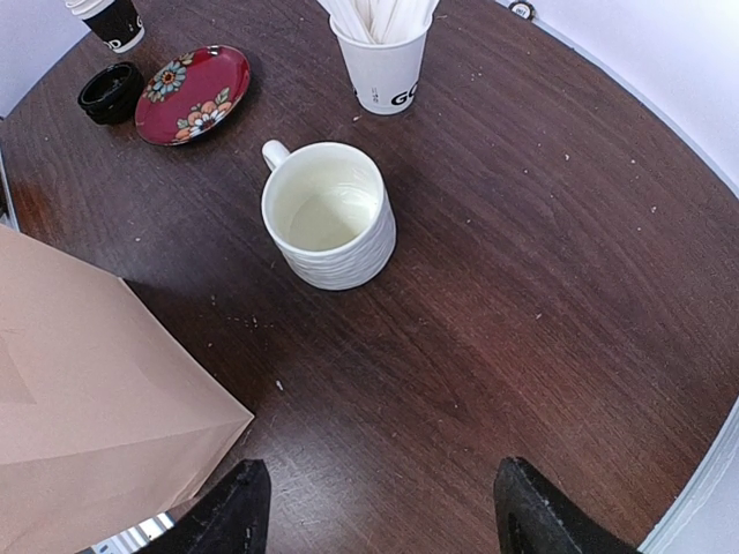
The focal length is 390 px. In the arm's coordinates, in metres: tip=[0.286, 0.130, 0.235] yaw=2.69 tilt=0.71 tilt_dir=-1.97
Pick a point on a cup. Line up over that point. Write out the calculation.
Cup: pixel (327, 212)
Spot straight below the gripper: (393, 420)
Error right in the picture ≈ -0.052 m
Error up in the picture ≈ 0.176 m
Picture right, in the arm's axes = (cos(yaw), sin(yaw)) = (cos(2.69), sin(2.69)) = (-0.900, 0.436)
Picture up, in the arm's axes = (-sin(yaw), cos(yaw)) = (-0.436, -0.900)
Move = error right · picture right + error up · picture up = -0.052 · (-0.900, 0.436) + 0.176 · (-0.436, -0.900) = (-0.030, -0.181) m
Goal = tip + move = (0.286, 0.130) + (-0.030, -0.181) = (0.256, -0.051) m
Length of the move = √((-0.030)² + (-0.181)²) = 0.183 m
Lined up to begin with (within 0.02 m)? 0.183 ≥ 0.02, so no
